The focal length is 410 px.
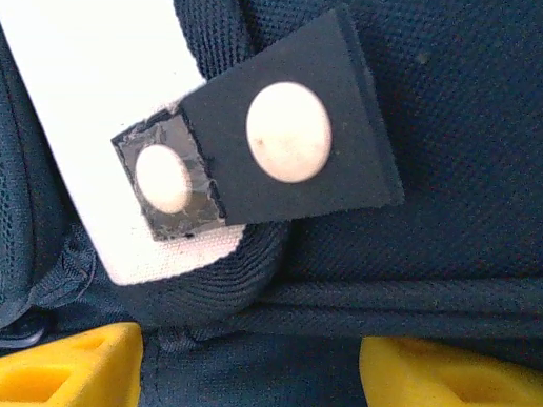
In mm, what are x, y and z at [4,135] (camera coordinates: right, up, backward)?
(-60, 15, -89)

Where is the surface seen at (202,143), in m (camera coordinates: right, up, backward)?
(-0.011, 0.010, -0.067)

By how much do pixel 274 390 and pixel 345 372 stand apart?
0.74 inches

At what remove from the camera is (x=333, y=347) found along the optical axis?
93 millimetres

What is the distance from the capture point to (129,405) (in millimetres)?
85

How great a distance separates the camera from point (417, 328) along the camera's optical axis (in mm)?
70

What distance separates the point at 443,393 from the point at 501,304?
0.054 ft

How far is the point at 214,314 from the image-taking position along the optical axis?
85 millimetres

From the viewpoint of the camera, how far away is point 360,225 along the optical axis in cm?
6.9

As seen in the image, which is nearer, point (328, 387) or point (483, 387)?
point (483, 387)

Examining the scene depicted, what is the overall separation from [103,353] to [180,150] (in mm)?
40

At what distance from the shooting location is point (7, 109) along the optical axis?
3.50 inches

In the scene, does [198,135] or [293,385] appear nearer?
[198,135]

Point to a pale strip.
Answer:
(82, 66)

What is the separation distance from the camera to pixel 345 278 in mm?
75

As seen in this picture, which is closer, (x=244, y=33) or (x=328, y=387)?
(x=244, y=33)

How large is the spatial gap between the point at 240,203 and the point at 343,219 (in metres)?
0.018

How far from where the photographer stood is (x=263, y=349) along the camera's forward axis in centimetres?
10.0
